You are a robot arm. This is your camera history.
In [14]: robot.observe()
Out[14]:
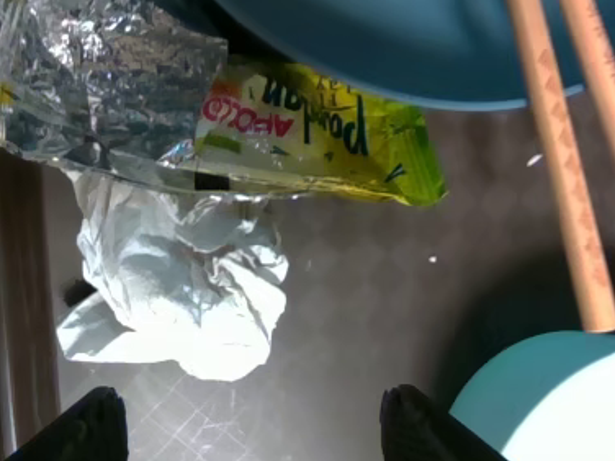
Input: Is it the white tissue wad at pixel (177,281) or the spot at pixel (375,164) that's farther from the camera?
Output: The spot at pixel (375,164).
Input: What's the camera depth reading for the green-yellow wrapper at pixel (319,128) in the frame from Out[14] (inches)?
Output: Roughly 6.2 in.
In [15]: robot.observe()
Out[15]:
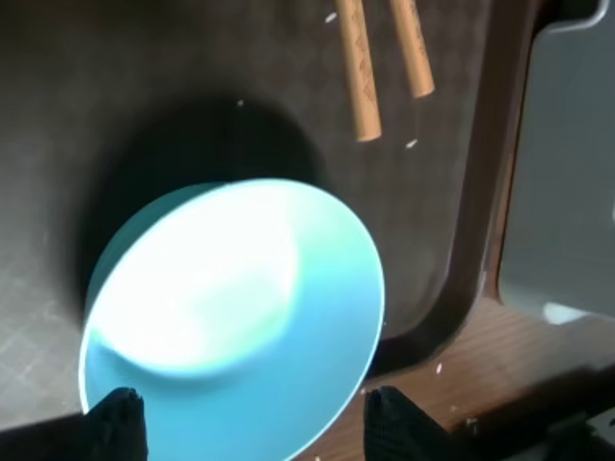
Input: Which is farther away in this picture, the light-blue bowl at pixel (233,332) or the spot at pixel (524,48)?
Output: The spot at pixel (524,48).
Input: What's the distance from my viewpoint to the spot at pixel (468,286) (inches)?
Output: Roughly 12.1 in.
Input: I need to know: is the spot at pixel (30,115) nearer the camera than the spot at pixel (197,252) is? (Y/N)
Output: Y.
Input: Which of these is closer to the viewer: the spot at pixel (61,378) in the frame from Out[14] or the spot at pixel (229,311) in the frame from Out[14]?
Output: The spot at pixel (229,311) in the frame from Out[14].
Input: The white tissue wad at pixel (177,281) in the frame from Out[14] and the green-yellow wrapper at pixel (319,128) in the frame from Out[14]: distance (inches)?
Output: Roughly 2.4 in.
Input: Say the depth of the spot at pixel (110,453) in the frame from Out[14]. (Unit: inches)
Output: Roughly 3.3 in.
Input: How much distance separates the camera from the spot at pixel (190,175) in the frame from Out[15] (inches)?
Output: Roughly 8.1 in.
